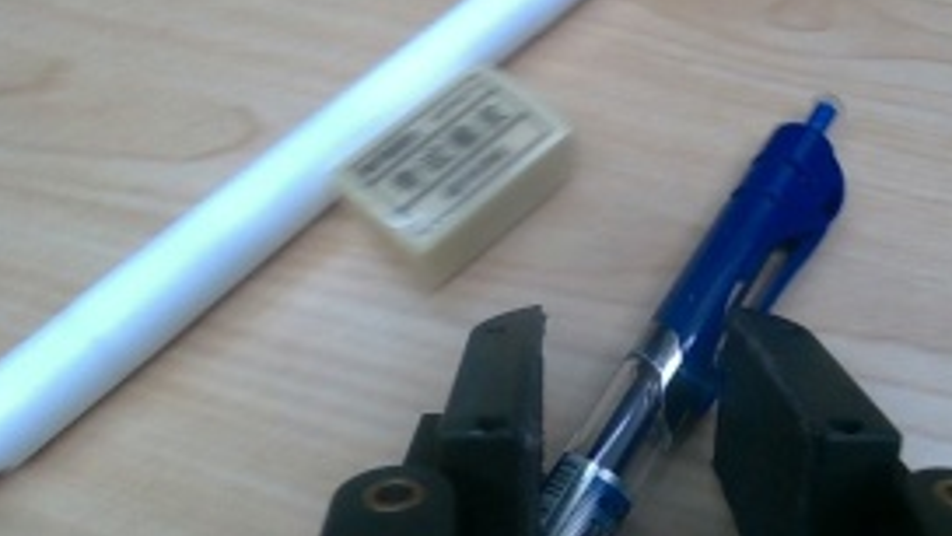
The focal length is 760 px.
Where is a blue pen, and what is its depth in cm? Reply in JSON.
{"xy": [694, 359], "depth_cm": 9.5}
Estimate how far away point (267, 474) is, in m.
0.11
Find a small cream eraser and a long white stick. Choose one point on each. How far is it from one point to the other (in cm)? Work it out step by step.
Small cream eraser: at (456, 169), depth ≈ 11.7 cm
Long white stick: at (253, 190), depth ≈ 11.8 cm
Gap across the image ≈ 3.2 cm
Depth gap = 11.8 − 11.7 = 0.1 cm
Straight-line distance = √(gap across the image² + depth gap²) = √(3.2² + 0.1²) = 3.2 cm
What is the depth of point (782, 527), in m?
0.08
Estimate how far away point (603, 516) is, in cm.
10.1
